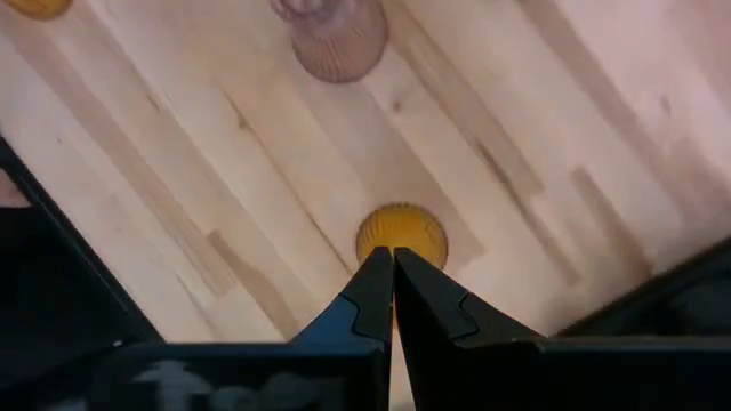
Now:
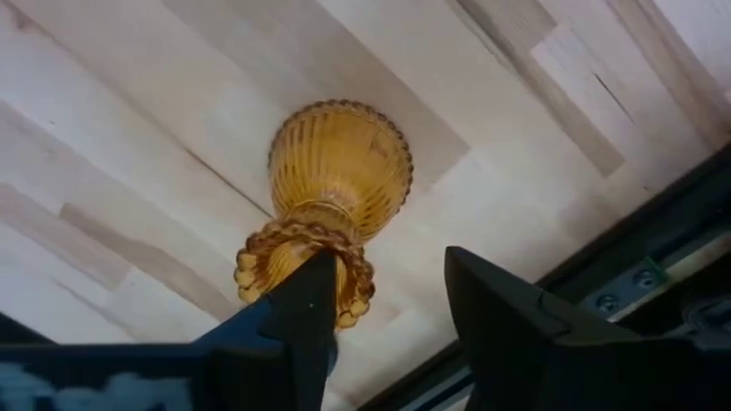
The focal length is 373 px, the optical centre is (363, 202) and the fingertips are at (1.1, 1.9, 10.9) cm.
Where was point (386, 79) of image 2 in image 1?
[440, 196]
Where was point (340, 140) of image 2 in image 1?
[407, 228]
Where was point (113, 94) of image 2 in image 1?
[277, 174]
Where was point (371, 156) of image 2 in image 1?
[424, 241]
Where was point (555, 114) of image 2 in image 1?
[541, 242]
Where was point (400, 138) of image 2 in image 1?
[443, 234]
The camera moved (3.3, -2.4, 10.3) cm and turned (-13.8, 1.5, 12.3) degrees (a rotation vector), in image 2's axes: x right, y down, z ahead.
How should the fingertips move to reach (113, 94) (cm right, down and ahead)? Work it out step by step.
Same point in image 1: (277, 174)
Lens distortion: small
Without the rotation = (277, 174) rotated by (13.8, -1.5, -12.3) degrees = (249, 102)
Parallax in x = 249 - 113 = 136 px
Pixels from centre = 249 - 363 = -114 px
Depth = (focal length * move right - pixels from centre * move ahead) / parallax = (373 * 3.3 - (-114) * 10.3) / 136 = (1230.9 - (-1174.2)) / 136 = 2405.1 / 136 = 17.7 cm
Right of the camera ~ -12.1 cm
Down from the camera ~ -5.2 cm
From the fingertips = (right, down, depth) - fingertips = (-12.1, -5.2, 17.7) - (1.1, 1.9, 10.9) = (-13.2, -7.1, 6.8) cm
Is that point where the fingertips would close? no
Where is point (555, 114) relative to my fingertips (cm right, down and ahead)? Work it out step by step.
Same point in image 1: (541, 242)
Lens distortion: small
Without the rotation = (541, 242) rotated by (13.8, -1.5, -12.3) degrees = (527, 114)
Parallax in x = 527 - 555 = -28 px
Pixels from centre = 527 - 363 = 164 px
Depth = (focal length * move right - pixels from centre * move ahead) / parallax = (373 * 3.3 - 164 * 10.3) / (-28) = (1230.9 - 1689.2) / (-28) = -458.3 / (-28) = 16.4 cm
Right of the camera = (x - centre x) * depth / focal length = (555 - 363) * 16.4 / 373 = 8.4 cm
Down from the camera = (y - centre y) * depth / focal length = (114 - 202) * 16.4 / 373 = -3.9 cm
From the fingertips = (right, down, depth) - fingertips = (8.4, -3.9, 16.4) - (1.1, 1.9, 10.9) = (7.3, -5.8, 5.5) cm
Is that point where the fingertips would close? no
